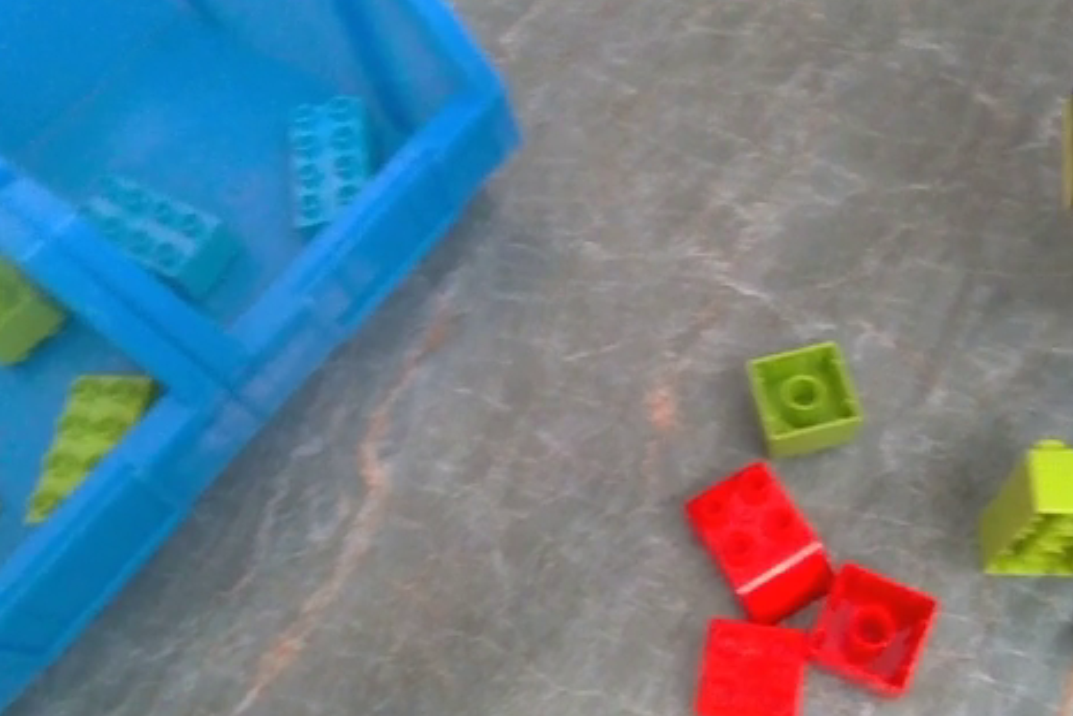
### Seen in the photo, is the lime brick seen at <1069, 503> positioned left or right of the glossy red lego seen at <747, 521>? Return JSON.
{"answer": "right"}

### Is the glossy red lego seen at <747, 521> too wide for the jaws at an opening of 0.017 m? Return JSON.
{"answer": true}

